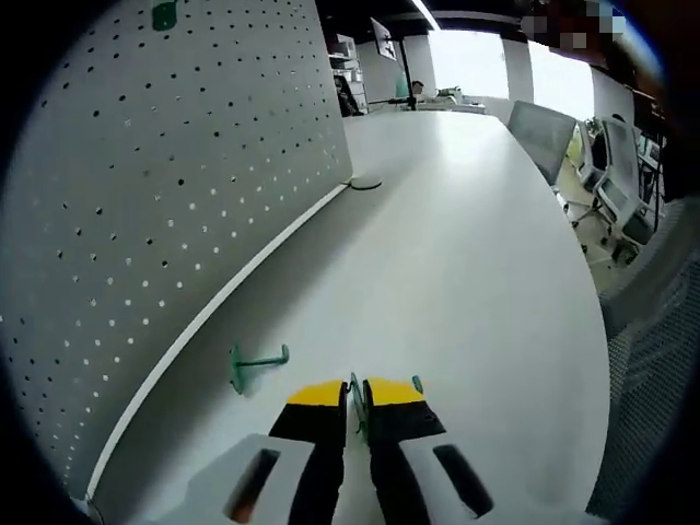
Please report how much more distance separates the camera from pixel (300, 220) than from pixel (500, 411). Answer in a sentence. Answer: The extra depth of pixel (300, 220) over pixel (500, 411) is 21.1 cm.
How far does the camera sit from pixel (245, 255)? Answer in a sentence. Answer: The depth of pixel (245, 255) is 23.7 cm.
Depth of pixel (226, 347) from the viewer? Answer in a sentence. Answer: Pixel (226, 347) appears at a camera distance of 17.3 cm.
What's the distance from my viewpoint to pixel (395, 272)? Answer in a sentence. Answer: The photo places pixel (395, 272) at a depth of 20.5 cm.
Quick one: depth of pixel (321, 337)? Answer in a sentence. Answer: The photo places pixel (321, 337) at a depth of 16.9 cm.
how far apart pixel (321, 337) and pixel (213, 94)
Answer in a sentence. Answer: The distance from pixel (321, 337) to pixel (213, 94) is 24.2 cm.
